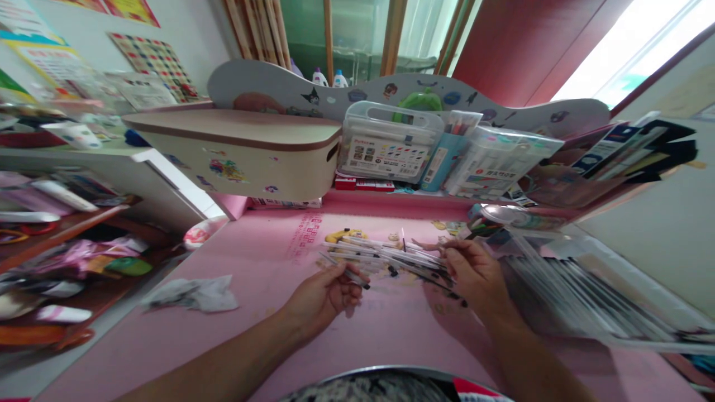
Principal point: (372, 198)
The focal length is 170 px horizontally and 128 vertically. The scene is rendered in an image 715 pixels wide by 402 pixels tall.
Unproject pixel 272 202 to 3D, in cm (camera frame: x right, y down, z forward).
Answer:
(-27.6, 1.6, 47.9)

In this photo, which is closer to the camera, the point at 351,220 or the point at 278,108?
the point at 278,108

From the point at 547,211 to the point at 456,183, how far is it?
235 millimetres

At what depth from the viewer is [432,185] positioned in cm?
36.1

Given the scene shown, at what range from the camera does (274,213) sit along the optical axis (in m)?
0.458

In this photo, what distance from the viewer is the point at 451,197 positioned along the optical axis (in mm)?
357

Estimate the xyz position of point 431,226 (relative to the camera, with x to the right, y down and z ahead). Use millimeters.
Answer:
(159, 102, 466)

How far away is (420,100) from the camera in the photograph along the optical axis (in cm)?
29.4

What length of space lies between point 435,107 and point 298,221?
438mm

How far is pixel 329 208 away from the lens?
0.491 metres

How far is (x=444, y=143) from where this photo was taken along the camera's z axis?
29.5cm

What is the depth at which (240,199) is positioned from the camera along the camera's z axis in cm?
41.8

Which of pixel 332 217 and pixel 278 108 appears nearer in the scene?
pixel 278 108

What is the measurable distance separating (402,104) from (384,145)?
10.5cm

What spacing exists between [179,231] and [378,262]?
1.466 m

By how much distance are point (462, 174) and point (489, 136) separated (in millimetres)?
83

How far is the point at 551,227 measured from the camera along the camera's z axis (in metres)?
0.391

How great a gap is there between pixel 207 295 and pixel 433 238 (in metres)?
0.441

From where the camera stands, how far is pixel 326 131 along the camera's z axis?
251mm

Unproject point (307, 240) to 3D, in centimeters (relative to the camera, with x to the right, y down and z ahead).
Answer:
(-14.5, 12.6, 39.1)
